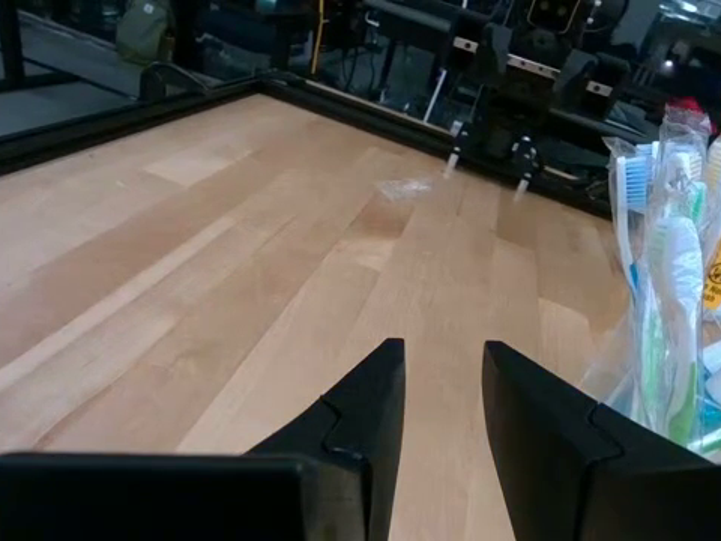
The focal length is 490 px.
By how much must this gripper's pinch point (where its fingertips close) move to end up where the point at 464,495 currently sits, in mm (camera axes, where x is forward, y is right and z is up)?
(142, 37, -98)

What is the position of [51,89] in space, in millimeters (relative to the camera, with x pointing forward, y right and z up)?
(2813, -1701, 1002)

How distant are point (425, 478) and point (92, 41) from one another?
4397mm

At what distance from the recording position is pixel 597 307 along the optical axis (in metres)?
0.461

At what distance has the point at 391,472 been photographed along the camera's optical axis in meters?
0.080

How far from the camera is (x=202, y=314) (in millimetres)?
316

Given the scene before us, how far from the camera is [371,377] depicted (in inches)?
3.28

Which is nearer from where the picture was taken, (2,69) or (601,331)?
(601,331)

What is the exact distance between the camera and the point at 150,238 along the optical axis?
1.216 ft

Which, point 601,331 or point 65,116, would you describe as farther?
point 65,116

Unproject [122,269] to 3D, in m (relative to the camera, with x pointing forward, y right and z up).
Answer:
(0.333, -0.157, 0.000)

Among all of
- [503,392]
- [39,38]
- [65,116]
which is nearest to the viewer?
[503,392]

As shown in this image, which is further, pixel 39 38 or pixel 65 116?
pixel 39 38

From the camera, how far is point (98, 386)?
25.3 cm

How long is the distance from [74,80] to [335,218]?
3203mm

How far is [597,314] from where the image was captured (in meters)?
0.449

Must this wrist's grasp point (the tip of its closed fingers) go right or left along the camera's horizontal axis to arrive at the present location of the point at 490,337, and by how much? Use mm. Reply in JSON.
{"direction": "right", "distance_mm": 84}

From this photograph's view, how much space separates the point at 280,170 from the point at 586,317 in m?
0.348

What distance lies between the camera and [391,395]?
7.7 cm

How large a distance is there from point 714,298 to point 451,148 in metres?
0.399

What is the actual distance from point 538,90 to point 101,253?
43.7cm

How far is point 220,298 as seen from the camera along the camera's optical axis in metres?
0.333

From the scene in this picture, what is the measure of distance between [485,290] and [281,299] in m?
0.189

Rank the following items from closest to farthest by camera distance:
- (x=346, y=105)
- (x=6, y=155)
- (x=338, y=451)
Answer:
1. (x=338, y=451)
2. (x=6, y=155)
3. (x=346, y=105)

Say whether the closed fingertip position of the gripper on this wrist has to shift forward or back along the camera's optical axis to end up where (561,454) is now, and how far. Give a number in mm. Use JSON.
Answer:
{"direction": "back", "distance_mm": 45}

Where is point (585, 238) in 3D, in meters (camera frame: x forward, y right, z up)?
(0.614, 0.294, 0.042)

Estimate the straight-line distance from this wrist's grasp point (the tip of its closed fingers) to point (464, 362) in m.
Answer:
0.243
